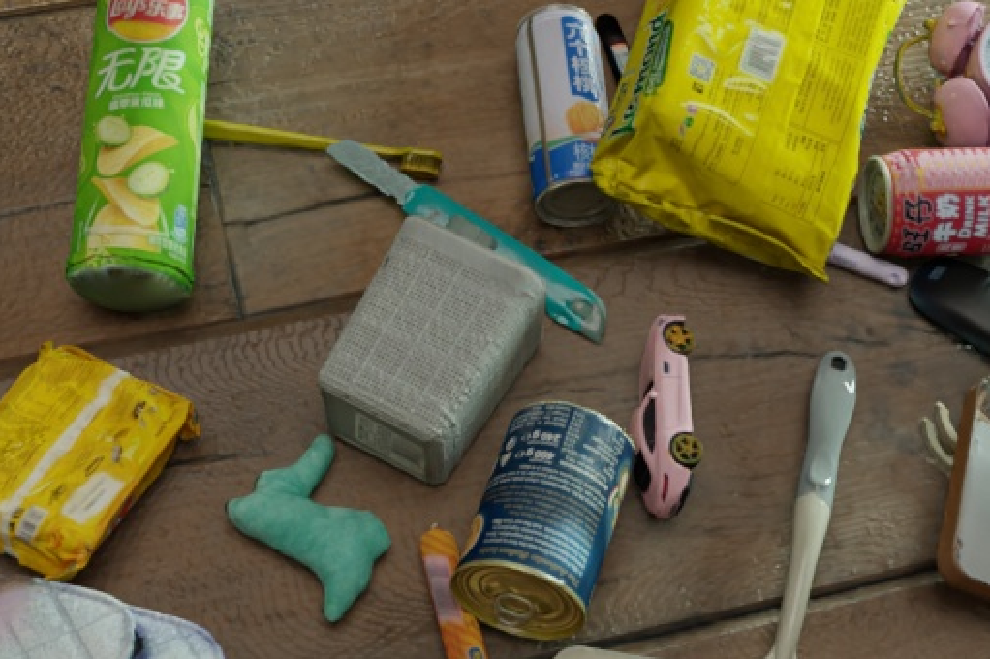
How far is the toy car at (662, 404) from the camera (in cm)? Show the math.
Endpoints: (654, 317), (672, 517)
Actual size ~ 11.5 cm
Apparent size = sqrt((672 - 654)**2 + (517 - 317)**2) = 201 px
Focal length ~ 1780 px
Depth = focal length * actual size / apparent size = 1780 * 11.5 / 201 = 101.8 cm
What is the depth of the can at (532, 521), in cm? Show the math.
Endpoints: (582, 406), (506, 633)
Actual size ~ 13.0 cm
Apparent size = sqrt((582 - 506)**2 + (633 - 406)**2) = 239 px
Depth = focal length * actual size / apparent size = 1780 * 13.0 / 239 = 96.8 cm
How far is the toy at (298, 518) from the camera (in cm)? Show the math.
Endpoints: (266, 470), (366, 589)
Actual size ~ 8.6 cm
Apparent size = sqrt((366 - 266)**2 + (589 - 470)**2) = 155 px
Depth = focal length * actual size / apparent size = 1780 * 8.6 / 155 = 98.8 cm
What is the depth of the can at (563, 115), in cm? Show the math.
Endpoints: (554, 3), (581, 227)
Actual size ~ 14.0 cm
Apparent size = sqrt((581 - 554)**2 + (227 - 3)**2) = 226 px
Depth = focal length * actual size / apparent size = 1780 * 14.0 / 226 = 110.3 cm
